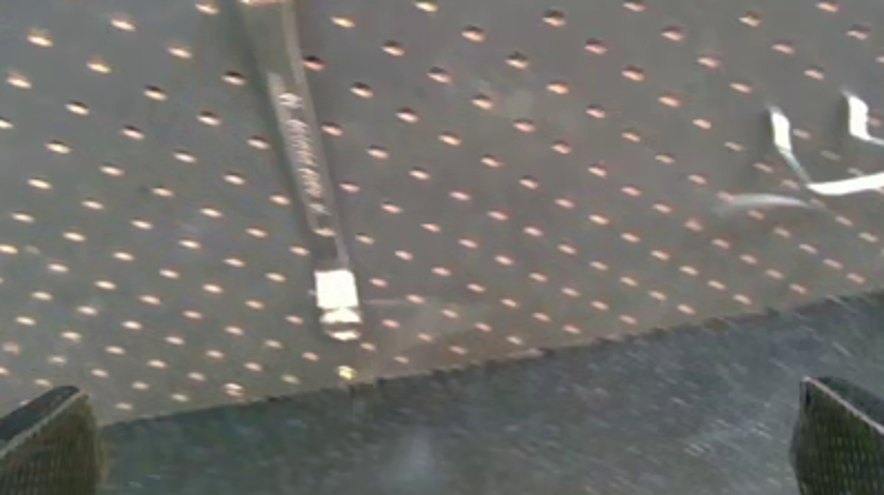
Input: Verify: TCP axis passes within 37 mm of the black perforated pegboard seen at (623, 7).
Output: no
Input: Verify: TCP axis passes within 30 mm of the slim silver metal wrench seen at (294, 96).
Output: no
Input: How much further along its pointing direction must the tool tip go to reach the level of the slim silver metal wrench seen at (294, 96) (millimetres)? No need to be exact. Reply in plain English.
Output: Only counting the approach direction, the slim silver metal wrench seen at (294, 96) is forward of the fingertip plane by 149 mm.
